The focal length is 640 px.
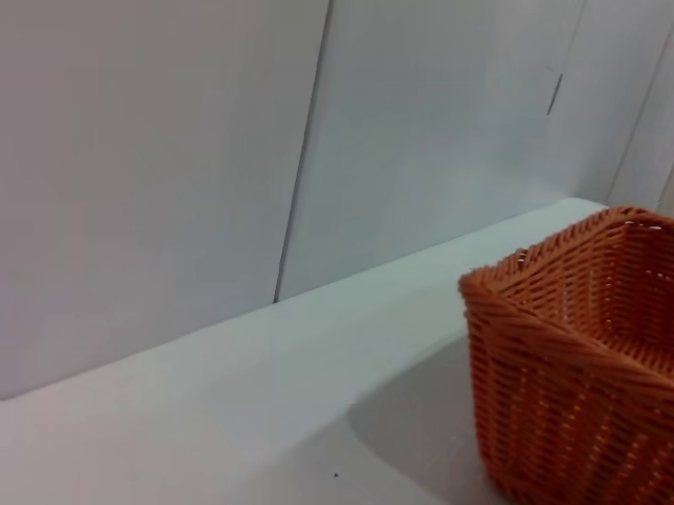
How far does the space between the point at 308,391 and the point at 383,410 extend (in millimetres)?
46

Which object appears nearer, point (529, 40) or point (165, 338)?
point (165, 338)

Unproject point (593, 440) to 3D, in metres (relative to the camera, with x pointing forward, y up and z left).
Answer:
(0.261, -0.075, -0.106)

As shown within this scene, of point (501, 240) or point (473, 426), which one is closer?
point (473, 426)

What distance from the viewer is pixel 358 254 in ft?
1.782

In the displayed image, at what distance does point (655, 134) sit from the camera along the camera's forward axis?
111.8cm

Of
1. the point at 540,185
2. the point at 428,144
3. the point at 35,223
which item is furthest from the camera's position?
the point at 540,185

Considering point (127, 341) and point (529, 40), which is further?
point (529, 40)

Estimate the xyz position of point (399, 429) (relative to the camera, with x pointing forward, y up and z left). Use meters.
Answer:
(0.364, -0.099, -0.039)

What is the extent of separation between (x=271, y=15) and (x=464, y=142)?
0.300m

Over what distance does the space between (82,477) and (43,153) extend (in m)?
0.147

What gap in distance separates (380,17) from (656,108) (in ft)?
2.682

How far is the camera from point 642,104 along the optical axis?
1.044 metres

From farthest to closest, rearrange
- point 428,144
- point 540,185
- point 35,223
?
1. point 540,185
2. point 428,144
3. point 35,223

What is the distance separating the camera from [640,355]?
1.665ft

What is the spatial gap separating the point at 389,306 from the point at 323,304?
0.055 meters

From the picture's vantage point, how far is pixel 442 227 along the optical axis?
651mm

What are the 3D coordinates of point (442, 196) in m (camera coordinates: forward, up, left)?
(0.622, 0.057, -0.109)

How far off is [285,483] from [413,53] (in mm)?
328

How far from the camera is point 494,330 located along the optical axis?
0.273 m

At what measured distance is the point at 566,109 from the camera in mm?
786

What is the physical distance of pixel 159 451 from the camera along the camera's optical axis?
312 mm

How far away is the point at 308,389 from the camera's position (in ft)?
1.252
